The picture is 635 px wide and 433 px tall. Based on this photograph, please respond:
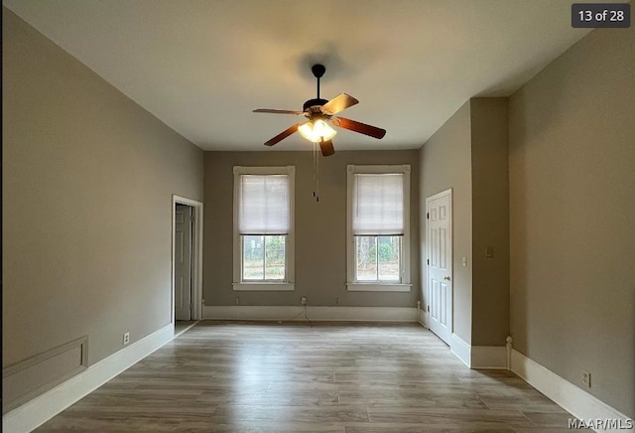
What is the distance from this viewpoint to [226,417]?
3.02 metres

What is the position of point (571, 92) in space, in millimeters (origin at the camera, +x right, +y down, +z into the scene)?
(2112, -1029, 3086)

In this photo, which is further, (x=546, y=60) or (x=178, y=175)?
(x=178, y=175)

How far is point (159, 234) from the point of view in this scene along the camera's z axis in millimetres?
4836

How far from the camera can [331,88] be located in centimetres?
391

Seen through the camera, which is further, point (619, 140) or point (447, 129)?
point (447, 129)

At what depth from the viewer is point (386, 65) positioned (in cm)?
339

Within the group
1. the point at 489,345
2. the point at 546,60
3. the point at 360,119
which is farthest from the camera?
the point at 360,119

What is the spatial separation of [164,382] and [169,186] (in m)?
2.58

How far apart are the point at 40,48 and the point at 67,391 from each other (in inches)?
112

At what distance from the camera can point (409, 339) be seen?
17.0 ft

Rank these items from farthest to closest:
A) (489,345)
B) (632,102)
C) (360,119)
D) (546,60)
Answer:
1. (360,119)
2. (489,345)
3. (546,60)
4. (632,102)

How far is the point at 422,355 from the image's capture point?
4504 mm

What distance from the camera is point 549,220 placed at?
3.35 metres

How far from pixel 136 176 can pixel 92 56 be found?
55.7 inches

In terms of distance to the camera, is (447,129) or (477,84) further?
(447,129)

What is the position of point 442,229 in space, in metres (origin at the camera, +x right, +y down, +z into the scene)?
(1.70, 0.18, 5.06)

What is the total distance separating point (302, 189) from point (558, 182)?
397 centimetres

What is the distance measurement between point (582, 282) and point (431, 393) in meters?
1.62

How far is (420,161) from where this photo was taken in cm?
626

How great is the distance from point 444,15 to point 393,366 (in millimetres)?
3424

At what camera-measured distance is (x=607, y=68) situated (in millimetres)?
2717

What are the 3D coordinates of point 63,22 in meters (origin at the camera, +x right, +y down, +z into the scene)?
(-1.90, -1.45, 2.77)
